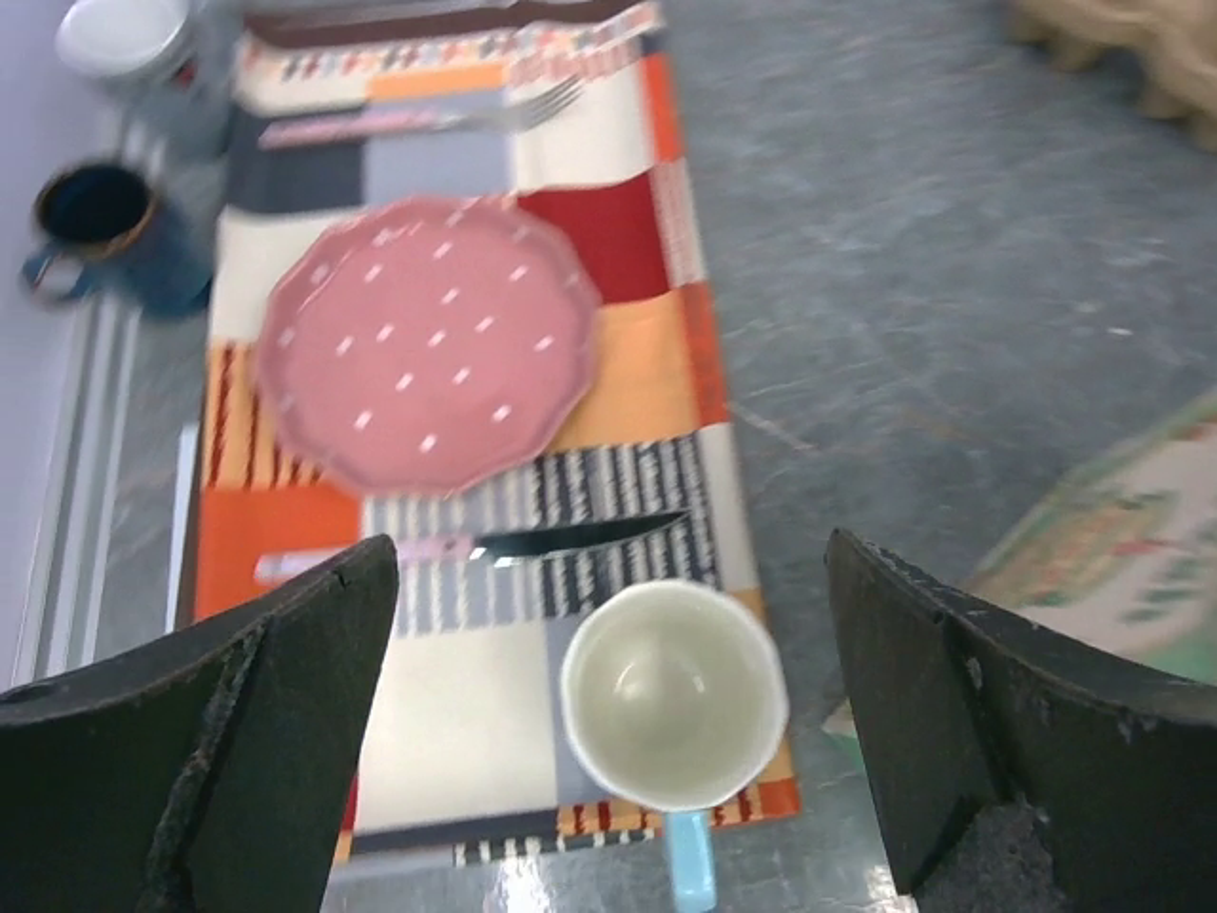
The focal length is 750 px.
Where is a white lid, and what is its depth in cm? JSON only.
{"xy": [107, 37], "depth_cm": 42.7}
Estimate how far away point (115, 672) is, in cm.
8.3
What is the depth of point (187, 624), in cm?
39.5
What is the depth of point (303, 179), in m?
0.49
